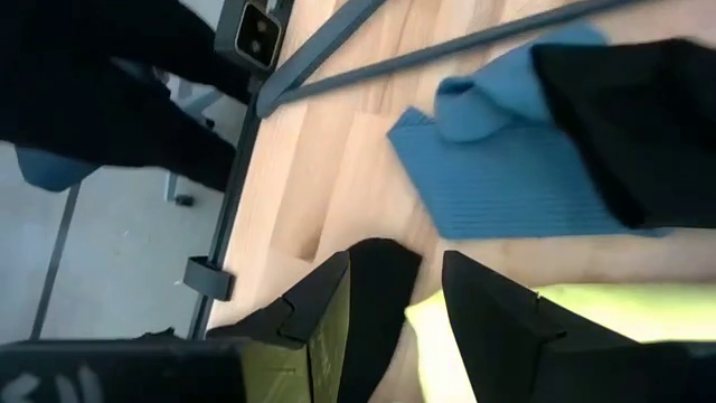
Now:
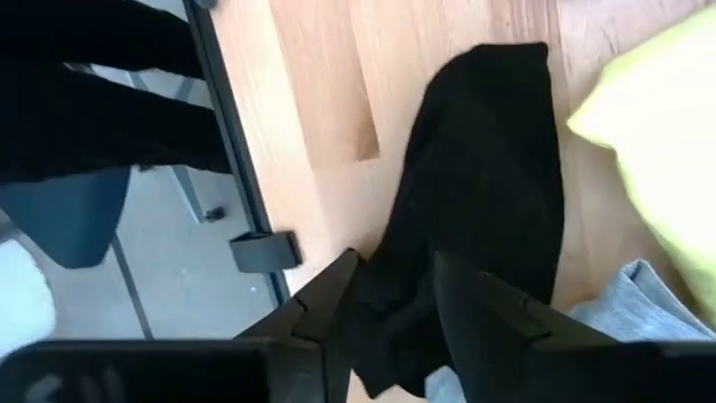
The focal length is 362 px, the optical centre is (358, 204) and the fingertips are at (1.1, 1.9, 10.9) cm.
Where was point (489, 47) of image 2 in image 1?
[394, 244]
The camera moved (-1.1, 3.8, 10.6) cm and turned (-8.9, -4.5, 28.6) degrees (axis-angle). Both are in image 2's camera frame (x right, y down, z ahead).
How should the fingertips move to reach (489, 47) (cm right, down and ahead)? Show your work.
Match in image 1: (394, 244)
Lens distortion: small
Without the rotation = (394, 244) rotated by (8.9, 4.5, -28.6) degrees = (423, 161)
Disparity in y = 161 − 47 = 114 px
Pixels from centre = 161 − 204 = -43 px
Depth = (focal length × move down − pixels from centre × move ahead) / disparity = (362 × 3.8 − (-43) × 10.6) / 114 = (1375.6 − (-455.8)) / 114 = 1831.4 / 114 = 16.1 cm
Right of the camera = (x − centre x) × depth / focal length = (489 − 358) × 16.1 / 362 = 5.8 cm
Down from the camera = (y − centre y) × depth / focal length = (47 − 204) × 16.1 / 362 = -7.0 cm
Offset = (right, down, depth) − fingertips = (5.8, -7.0, 16.1) − (1.1, 1.9, 10.9) = (4.7, -8.9, 5.2) cm
Is that point where the fingertips would close? no
